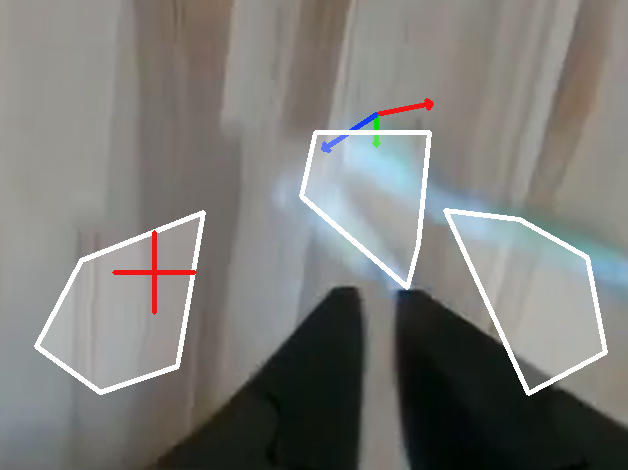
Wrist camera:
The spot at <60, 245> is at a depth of 31.8 cm.
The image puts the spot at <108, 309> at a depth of 33.1 cm.
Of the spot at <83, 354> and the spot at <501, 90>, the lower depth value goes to the spot at <501, 90>.
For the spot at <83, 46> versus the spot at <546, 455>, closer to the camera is the spot at <546, 455>.
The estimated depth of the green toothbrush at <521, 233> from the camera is 31.8 cm.
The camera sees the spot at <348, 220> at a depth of 31.5 cm.
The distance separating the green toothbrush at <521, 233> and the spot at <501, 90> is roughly 6.4 cm.
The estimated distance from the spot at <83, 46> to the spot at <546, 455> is 26.6 cm.
